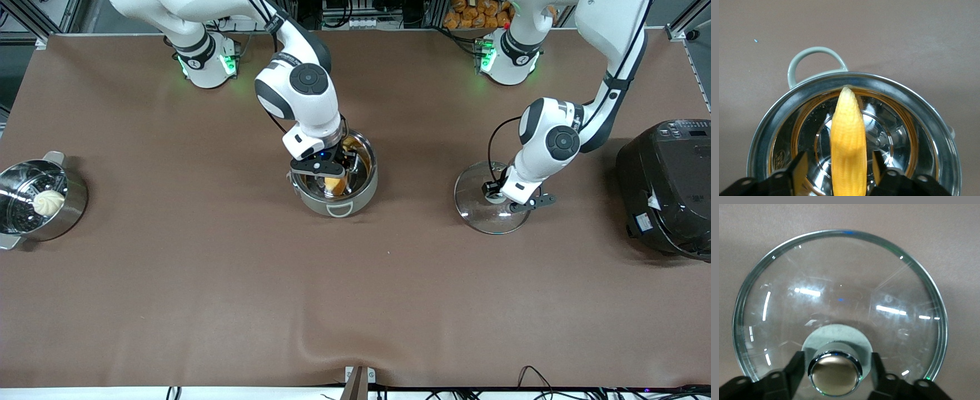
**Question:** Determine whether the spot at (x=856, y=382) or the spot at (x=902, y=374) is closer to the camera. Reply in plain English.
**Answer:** The spot at (x=856, y=382) and the spot at (x=902, y=374) differ in depth, and the closer of them is the spot at (x=856, y=382).

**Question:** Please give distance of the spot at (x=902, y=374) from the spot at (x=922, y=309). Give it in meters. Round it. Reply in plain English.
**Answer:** The distance from the spot at (x=902, y=374) to the spot at (x=922, y=309) is 0.08 meters.

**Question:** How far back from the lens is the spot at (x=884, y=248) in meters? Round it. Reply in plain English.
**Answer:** Along the camera's viewing axis, the spot at (x=884, y=248) is 0.18 meters out.

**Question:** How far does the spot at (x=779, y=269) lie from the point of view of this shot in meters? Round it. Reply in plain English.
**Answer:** The spot at (x=779, y=269) lies at roughly 0.18 meters from the camera.

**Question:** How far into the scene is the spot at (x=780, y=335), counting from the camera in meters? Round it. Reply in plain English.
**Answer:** The range from the camera to the spot at (x=780, y=335) is 0.20 meters.

